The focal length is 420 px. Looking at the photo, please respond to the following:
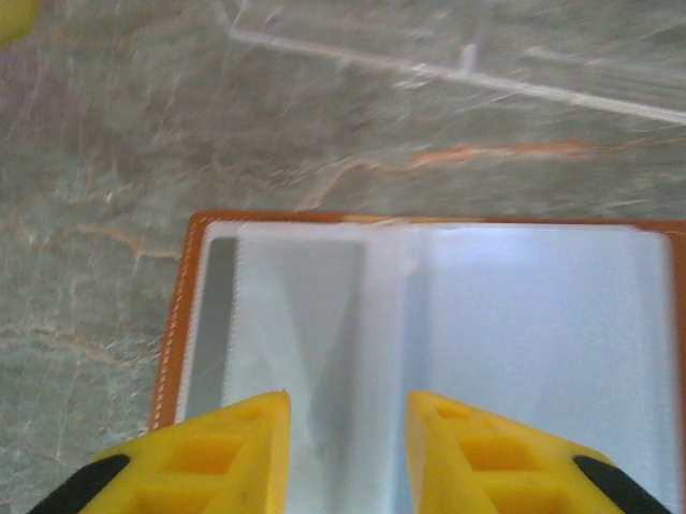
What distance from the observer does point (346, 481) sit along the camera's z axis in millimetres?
119

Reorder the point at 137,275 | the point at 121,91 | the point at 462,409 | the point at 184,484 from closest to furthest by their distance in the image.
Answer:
the point at 184,484
the point at 462,409
the point at 137,275
the point at 121,91

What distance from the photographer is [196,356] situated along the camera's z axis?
0.140 meters

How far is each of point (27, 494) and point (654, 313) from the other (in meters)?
0.211

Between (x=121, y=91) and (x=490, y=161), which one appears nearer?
(x=490, y=161)

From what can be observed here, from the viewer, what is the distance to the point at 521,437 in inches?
2.73

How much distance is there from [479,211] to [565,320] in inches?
1.57

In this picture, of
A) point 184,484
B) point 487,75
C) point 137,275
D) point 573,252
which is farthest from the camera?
point 137,275

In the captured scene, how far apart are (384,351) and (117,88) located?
162 mm

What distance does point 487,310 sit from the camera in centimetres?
11.8

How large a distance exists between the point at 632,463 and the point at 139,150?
0.639ft

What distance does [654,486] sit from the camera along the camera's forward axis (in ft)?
0.330

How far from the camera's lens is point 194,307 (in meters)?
0.146

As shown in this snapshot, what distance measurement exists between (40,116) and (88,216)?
0.205 ft

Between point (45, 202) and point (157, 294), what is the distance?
74mm

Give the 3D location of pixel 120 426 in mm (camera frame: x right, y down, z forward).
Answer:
(-78, 59, 147)

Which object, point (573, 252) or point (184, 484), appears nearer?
point (184, 484)

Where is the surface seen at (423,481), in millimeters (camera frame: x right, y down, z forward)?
(15, 41, 76)

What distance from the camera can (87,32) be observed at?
0.196 meters

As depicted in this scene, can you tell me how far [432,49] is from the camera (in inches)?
5.74

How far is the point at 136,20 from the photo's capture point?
0.189m

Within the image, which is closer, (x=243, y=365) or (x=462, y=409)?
(x=462, y=409)

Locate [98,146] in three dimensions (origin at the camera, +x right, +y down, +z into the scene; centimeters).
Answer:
(-10.4, -4.7, 17.8)
